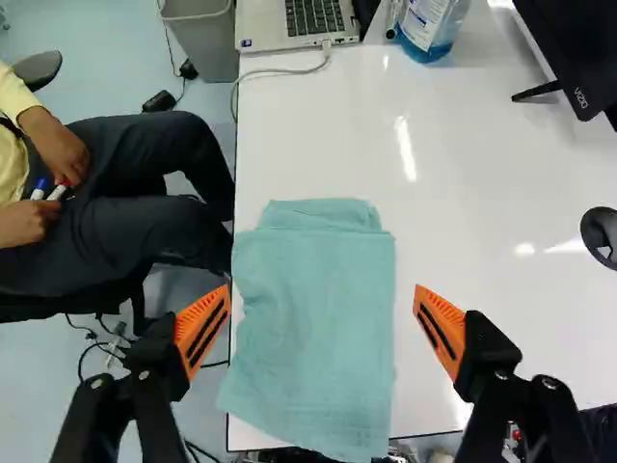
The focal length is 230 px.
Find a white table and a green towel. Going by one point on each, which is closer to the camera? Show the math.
White table: pixel (482, 231), depth ≈ 30.0 cm
Green towel: pixel (323, 309), depth ≈ 26.3 cm
Compare the depths: 26.3 < 30.0
Answer: green towel
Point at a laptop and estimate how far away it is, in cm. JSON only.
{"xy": [308, 21], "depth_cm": 41.5}
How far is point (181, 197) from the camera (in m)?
0.56
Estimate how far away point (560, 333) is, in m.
0.26
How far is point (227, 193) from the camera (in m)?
0.86
